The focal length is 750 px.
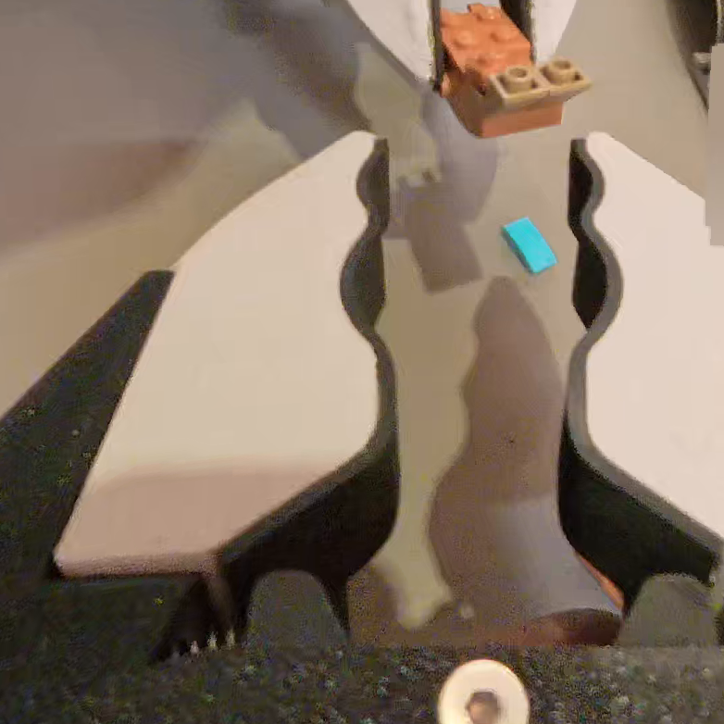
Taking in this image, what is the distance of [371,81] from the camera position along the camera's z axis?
0.780 feet

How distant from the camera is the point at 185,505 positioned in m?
0.074

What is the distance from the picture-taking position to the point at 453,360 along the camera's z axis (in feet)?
0.639

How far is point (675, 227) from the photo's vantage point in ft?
0.311

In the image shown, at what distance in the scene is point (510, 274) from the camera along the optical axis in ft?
0.669

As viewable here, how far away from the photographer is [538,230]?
20.4cm

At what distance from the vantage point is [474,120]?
0.429 ft
